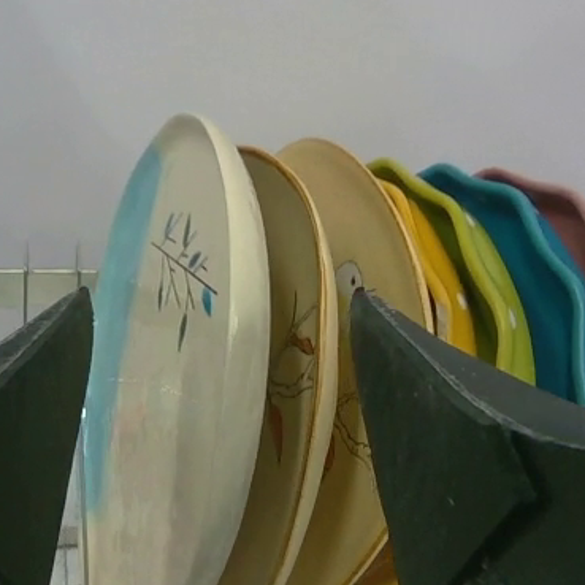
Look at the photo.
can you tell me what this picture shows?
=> a row of colorful plates standing on edge against a pale wall, with two dark gripper fingers in the foreground.
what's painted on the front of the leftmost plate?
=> it has a small leafy twig painted on it.
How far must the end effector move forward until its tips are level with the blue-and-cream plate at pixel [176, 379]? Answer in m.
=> 0.021 metres
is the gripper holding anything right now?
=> doesn't look like it, the fingers are open in front of the plates
